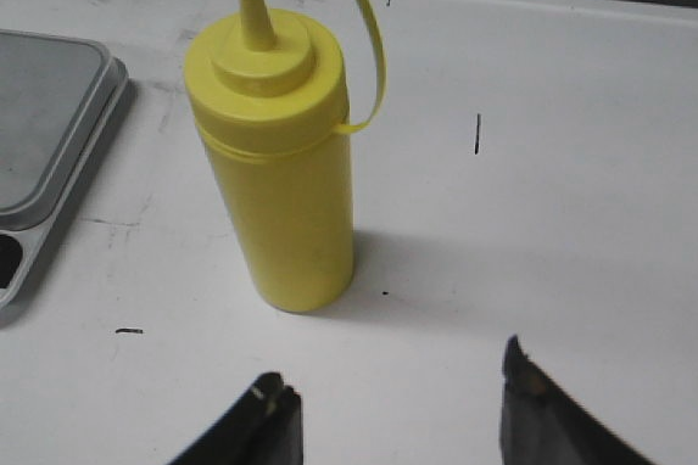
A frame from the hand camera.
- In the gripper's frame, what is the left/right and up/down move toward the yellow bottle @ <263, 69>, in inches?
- 1.9 in left, then 2.2 in up
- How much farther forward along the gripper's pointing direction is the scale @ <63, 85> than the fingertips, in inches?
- 11.9 in
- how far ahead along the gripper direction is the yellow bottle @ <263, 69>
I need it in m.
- 0.126 m
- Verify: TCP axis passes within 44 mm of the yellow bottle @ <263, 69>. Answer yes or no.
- no
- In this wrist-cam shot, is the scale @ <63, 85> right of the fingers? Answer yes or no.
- no
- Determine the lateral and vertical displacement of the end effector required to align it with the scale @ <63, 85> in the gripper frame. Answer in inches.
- 8.4 in left, then 1.3 in up
